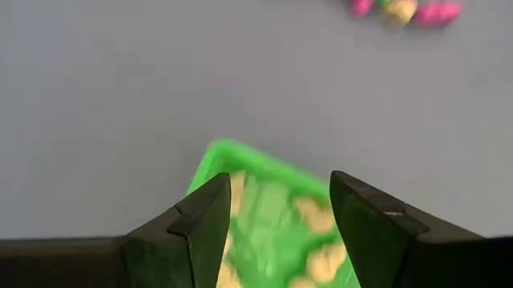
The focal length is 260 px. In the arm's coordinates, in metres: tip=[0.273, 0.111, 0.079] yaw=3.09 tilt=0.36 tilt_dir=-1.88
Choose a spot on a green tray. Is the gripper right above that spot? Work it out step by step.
Green tray: pixel (264, 199)
Where the gripper would land: (270, 178)
Gap right in the image ~ 0.004 m
Gap up in the image ~ -0.024 m
Image right, in the arm's axes = (cos(yaw), sin(yaw)) = (cos(3.09), sin(3.09)) = (-0.999, 0.052)
Image up, in the arm's axes = (-sin(yaw), cos(yaw)) = (-0.052, -0.999)
Move = gap right * image right + gap up * image up = 0.004 * (-0.999, 0.052) + (-0.024) * (-0.052, -0.999) = (-0.003, 0.024) m
Goal = tip + move = (0.273, 0.111) + (-0.003, 0.024) = (0.270, 0.135) m
Distance to move = sqrt((-0.003)**2 + 0.024**2) = 0.024 m
Lined up (within 0.02 m)? 0.024 >= 0.02, so no
